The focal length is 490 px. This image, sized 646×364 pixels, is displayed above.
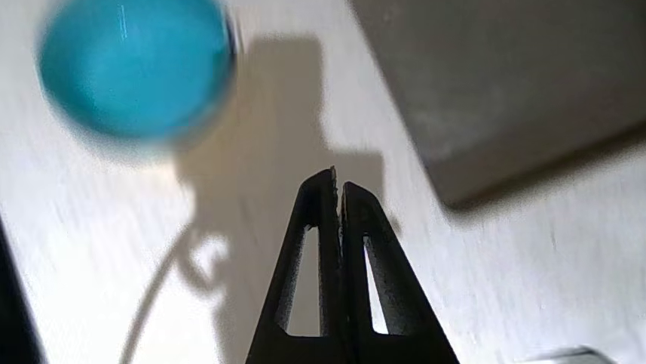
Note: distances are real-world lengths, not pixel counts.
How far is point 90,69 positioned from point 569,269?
349mm

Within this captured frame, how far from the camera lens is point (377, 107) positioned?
0.347 meters

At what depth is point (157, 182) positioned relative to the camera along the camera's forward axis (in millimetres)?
336

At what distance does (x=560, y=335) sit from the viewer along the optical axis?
32.1cm

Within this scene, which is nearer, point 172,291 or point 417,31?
point 172,291

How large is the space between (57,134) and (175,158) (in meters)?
0.089

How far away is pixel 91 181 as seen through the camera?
33.6 centimetres

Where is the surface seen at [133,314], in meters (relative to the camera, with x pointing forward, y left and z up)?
(0.320, 0.129, -0.090)

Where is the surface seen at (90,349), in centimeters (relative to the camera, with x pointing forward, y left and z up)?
(31.6, 15.8, -11.4)

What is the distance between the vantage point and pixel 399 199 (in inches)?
13.20

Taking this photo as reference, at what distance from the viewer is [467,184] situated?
0.339m

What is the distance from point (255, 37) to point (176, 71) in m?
0.062

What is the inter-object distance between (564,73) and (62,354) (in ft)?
1.874

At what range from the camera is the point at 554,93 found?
573mm

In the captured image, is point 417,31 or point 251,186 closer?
point 251,186

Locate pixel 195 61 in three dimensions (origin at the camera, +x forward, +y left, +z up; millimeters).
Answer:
(342, 89, 84)

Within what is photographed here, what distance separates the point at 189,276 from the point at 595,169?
281 millimetres

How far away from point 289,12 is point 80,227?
213 millimetres

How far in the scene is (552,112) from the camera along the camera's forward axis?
0.568 meters

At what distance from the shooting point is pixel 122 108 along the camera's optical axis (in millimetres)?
335
